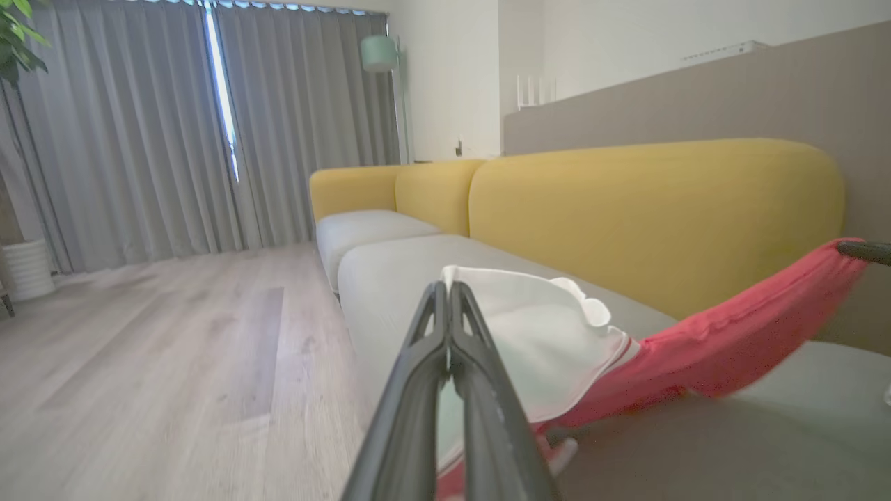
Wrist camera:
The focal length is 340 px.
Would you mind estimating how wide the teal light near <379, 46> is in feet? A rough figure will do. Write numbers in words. one foot
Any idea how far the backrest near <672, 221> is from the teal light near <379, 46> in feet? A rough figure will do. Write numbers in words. nine feet
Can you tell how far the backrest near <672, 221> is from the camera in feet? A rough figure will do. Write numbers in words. two feet
